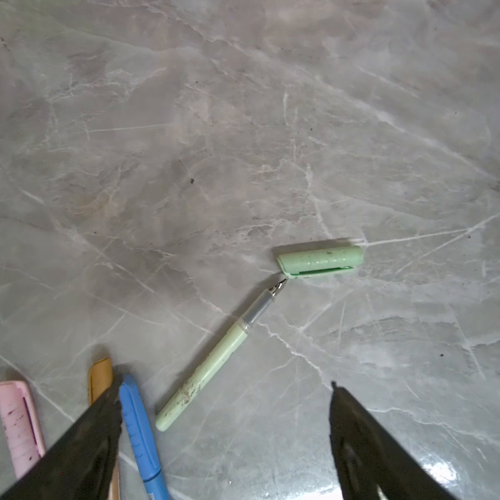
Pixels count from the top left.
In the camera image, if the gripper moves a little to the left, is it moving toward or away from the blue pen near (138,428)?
toward
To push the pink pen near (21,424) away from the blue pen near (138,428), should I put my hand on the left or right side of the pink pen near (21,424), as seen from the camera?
right
